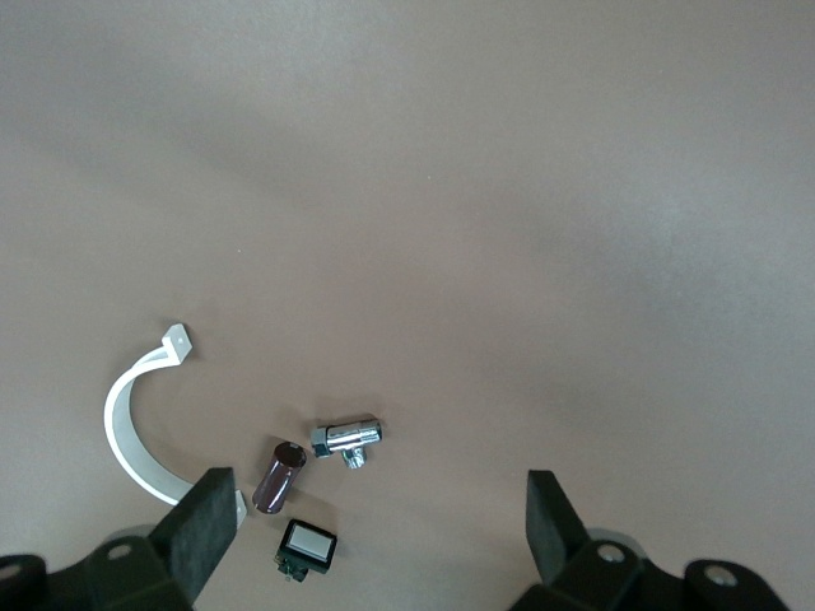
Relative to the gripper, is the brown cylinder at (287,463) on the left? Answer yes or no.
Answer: yes
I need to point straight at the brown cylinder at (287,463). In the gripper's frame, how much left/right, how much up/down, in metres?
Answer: left 0.097 m; down 0.091 m
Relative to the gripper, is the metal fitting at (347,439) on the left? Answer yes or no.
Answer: yes
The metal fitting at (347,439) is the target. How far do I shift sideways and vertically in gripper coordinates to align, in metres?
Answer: left 0.044 m; down 0.067 m
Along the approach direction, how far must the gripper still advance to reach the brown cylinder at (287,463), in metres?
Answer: roughly 0.250 m
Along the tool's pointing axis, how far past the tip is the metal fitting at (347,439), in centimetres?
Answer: roughly 24.3 cm
